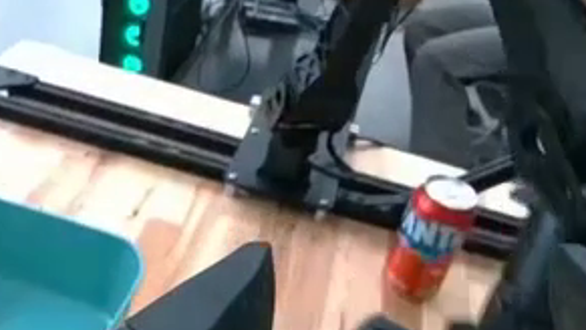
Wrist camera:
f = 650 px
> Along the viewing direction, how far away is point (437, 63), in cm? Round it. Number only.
214
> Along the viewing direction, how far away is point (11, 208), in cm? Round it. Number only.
55
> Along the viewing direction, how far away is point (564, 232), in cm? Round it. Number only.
33
